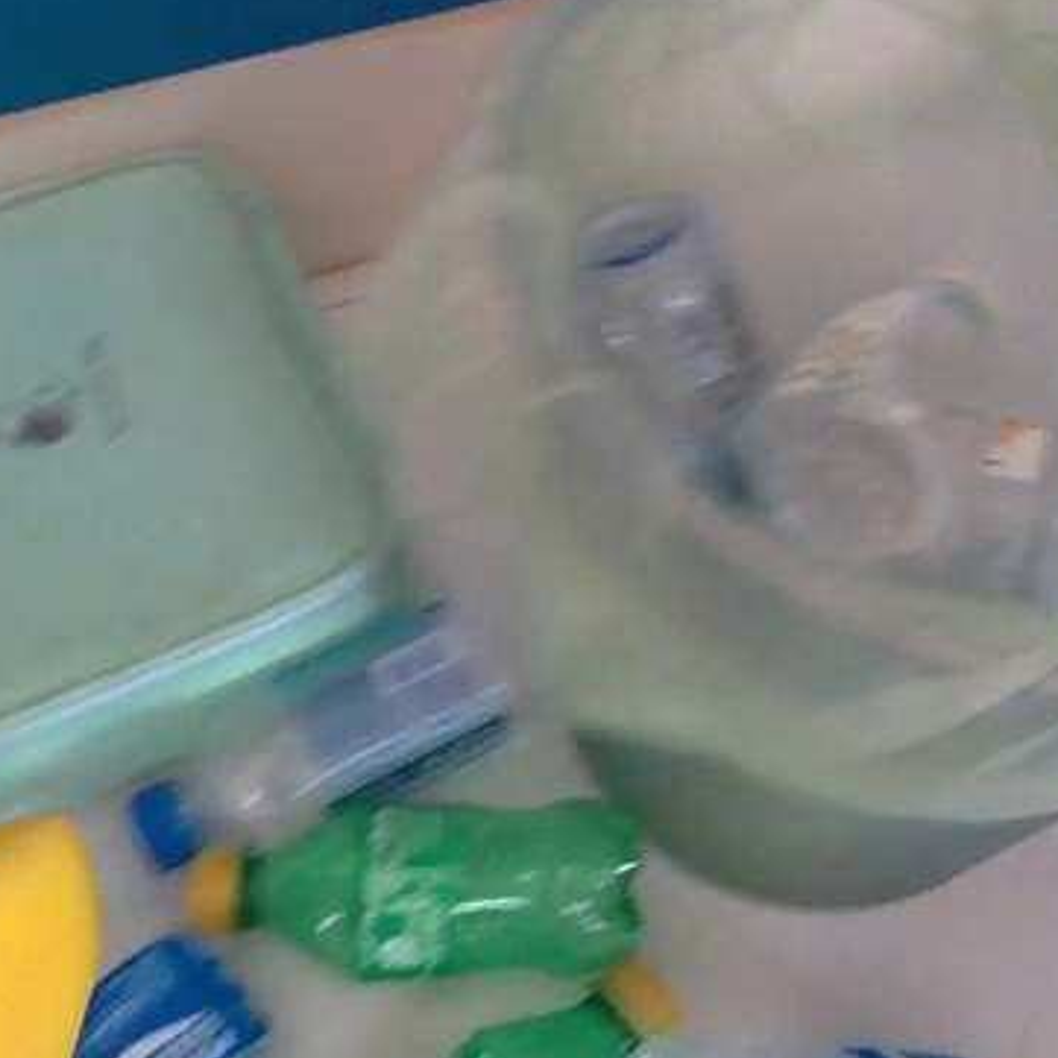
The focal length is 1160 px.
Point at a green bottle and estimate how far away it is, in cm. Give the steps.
Pixel: (397, 889)
Edge pixels: (189, 894), (628, 888)
Apparent span = sqrt((628 - 189)^2 + (894 - 888)^2) = 439 px
True span: about 15.4 cm
Depth = focal length * true span / apparent span = 1160 * 15.4 / 439 = 40.7 cm
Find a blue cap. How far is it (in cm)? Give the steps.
Pixel: (162, 827)
Edge pixels: (149, 787), (179, 867)
Apparent span = sqrt((179 - 149)^2 + (867 - 787)^2) = 85 px
True span: about 3.1 cm
Depth = focal length * true span / apparent span = 1160 * 3.1 / 85 = 42.3 cm
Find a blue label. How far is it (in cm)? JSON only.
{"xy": [171, 1021], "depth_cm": 36.4}
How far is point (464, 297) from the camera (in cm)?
24.4
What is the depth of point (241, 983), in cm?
42.6
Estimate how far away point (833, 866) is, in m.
0.384
